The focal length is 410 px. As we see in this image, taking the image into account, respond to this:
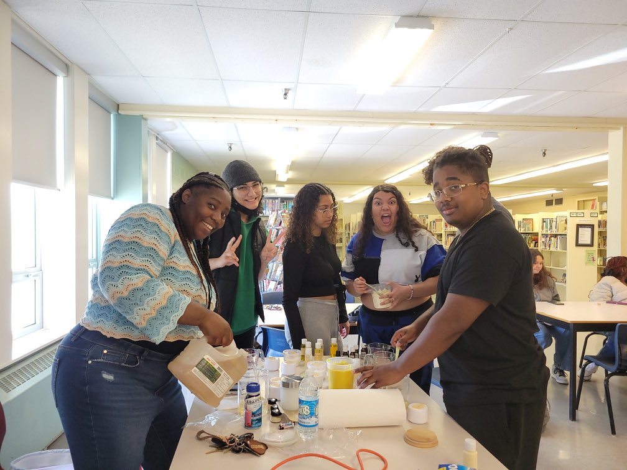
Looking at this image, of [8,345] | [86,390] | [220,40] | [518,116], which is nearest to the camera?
[86,390]

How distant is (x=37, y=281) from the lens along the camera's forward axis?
3344 mm

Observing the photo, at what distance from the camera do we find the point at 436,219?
11.7 metres

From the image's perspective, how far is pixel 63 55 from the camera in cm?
332

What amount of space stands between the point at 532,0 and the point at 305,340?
2.52 meters

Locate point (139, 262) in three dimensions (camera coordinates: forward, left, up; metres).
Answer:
(1.23, 0.52, -0.08)

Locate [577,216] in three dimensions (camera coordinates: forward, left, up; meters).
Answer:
(8.60, -5.55, 0.39)

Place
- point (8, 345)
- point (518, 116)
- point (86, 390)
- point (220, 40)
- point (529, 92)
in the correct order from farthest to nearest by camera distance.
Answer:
point (518, 116) > point (529, 92) > point (220, 40) > point (8, 345) > point (86, 390)

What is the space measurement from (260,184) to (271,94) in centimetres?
201

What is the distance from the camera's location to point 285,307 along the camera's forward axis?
7.81ft

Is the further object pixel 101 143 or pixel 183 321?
pixel 101 143

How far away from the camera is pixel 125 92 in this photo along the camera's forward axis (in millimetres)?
4211

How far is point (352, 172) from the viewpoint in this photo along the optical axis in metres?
9.36

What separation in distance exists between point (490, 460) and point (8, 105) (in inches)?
124

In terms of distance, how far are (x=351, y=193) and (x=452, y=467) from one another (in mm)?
10992

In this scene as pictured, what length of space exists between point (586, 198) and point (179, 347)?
13819 mm

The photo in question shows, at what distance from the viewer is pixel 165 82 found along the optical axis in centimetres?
397

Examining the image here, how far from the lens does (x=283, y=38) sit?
3068mm

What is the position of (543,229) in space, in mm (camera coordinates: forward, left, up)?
(10297, -5778, 133)

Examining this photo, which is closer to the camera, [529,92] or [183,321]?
[183,321]

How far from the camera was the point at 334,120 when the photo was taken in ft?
16.1

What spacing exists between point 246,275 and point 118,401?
3.94 feet

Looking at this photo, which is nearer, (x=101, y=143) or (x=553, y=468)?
(x=553, y=468)
